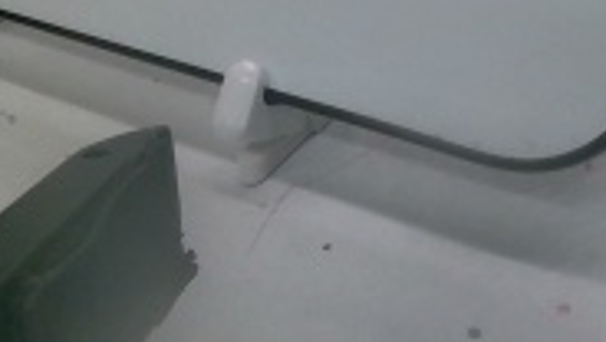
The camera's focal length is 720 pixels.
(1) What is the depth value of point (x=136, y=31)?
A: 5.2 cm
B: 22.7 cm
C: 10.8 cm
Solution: B: 22.7 cm
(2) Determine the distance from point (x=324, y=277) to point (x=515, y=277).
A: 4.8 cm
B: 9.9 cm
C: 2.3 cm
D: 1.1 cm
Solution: A: 4.8 cm
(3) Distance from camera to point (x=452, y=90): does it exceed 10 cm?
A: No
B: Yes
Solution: B: Yes
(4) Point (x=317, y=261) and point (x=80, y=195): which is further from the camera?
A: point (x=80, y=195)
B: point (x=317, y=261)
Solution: B: point (x=317, y=261)
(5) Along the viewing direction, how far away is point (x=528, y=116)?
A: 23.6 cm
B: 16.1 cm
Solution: B: 16.1 cm
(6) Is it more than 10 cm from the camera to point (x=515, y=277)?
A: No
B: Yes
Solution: B: Yes
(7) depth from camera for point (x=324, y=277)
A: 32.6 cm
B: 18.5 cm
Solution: B: 18.5 cm
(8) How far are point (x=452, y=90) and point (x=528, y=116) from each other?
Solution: 2.0 cm.
